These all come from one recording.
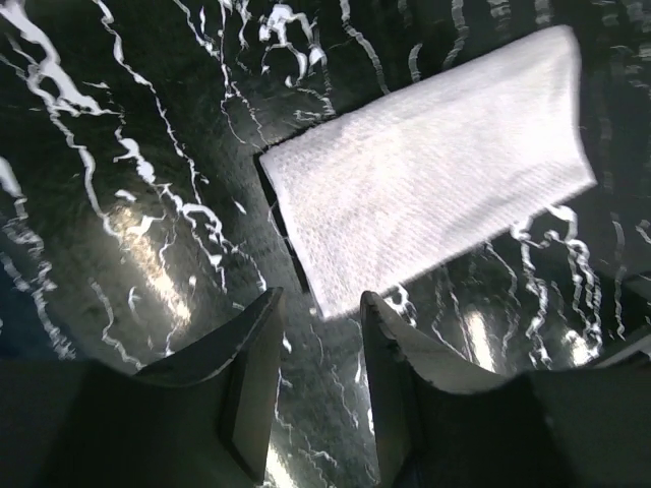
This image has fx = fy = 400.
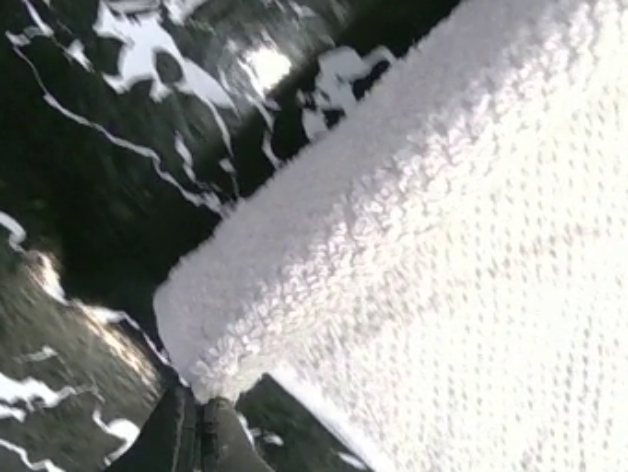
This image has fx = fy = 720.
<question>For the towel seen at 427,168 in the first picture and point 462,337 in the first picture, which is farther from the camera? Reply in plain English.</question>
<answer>Point 462,337 in the first picture sits farther back.</answer>
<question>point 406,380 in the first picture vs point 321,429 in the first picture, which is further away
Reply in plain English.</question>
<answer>Point 321,429 in the first picture, it's more distant.</answer>
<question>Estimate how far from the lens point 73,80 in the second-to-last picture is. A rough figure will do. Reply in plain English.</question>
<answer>9 inches.</answer>
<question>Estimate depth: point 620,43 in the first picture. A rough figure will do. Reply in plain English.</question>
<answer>About 12 inches from the camera.</answer>
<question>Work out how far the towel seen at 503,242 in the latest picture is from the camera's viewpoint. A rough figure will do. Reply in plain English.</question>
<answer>8 inches from the camera.</answer>
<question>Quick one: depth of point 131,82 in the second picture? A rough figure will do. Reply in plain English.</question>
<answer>7 inches, roughly.</answer>
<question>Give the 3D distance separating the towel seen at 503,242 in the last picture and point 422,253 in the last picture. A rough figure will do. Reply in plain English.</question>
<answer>Around 1 inch, point to point.</answer>
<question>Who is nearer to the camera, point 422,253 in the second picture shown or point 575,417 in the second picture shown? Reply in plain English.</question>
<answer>The closer one is point 422,253 in the second picture shown.</answer>
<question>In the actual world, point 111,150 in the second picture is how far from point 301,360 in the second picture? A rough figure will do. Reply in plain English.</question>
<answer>Straight line: 3 inches.</answer>
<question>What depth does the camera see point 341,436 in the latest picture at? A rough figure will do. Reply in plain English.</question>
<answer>Around 9 inches.</answer>
